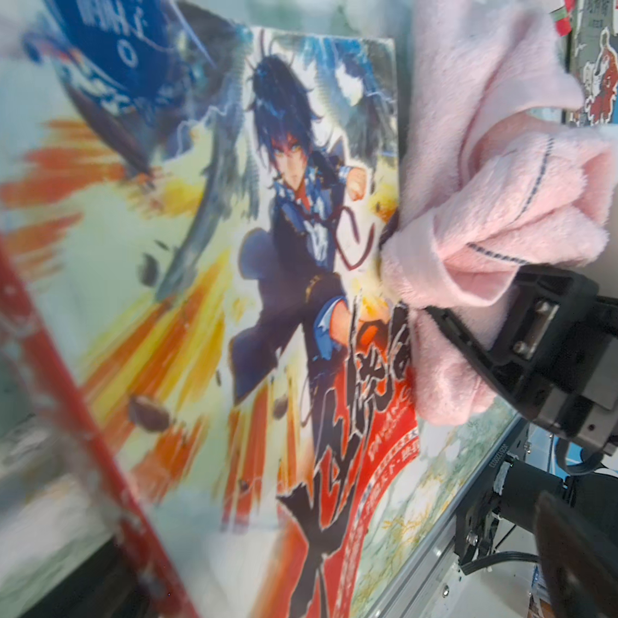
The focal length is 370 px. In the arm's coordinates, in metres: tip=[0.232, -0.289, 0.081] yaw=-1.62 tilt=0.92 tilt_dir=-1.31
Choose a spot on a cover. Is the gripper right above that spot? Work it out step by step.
Cover: pixel (289, 283)
Where the gripper would land: (253, 456)
Error right in the picture ≈ 0.019 m
Error up in the picture ≈ 0.051 m
Picture right, in the arm's axes = (cos(yaw), sin(yaw)) = (cos(-1.62), sin(-1.62)) = (-0.049, -0.999)
Picture up, in the arm's axes = (-sin(yaw), cos(yaw)) = (0.999, -0.049)
Move = error right * picture right + error up * picture up = 0.019 * (-0.049, -0.999) + 0.051 * (0.999, -0.049) = (0.050, -0.021) m
Target = tip + move = (0.232, -0.289) + (0.050, -0.021) = (0.282, -0.310) m
Distance to move = sqrt(0.050^2 + (-0.021)^2) = 0.054 m
Lined up (within 0.02 m)? 0.054 >= 0.02, so no
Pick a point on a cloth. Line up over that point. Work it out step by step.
Cloth: pixel (499, 198)
Where the gripper would land: (253, 456)
Error right in the picture ≈ 0.092 m
Error up in the picture ≈ 0.078 m
Picture right, in the arm's axes = (cos(yaw), sin(yaw)) = (cos(-1.62), sin(-1.62)) = (-0.049, -0.999)
Picture up, in the arm's axes = (-sin(yaw), cos(yaw)) = (0.999, -0.049)
Move = error right * picture right + error up * picture up = 0.092 * (-0.049, -0.999) + 0.078 * (0.999, -0.049) = (0.073, -0.096) m
Target = tip + move = (0.232, -0.289) + (0.073, -0.096) = (0.305, -0.385) m
Distance to move = sqrt(0.073^2 + (-0.096)^2) = 0.121 m
Lined up before moving (within 0.02 m)? 0.121 >= 0.02, so no
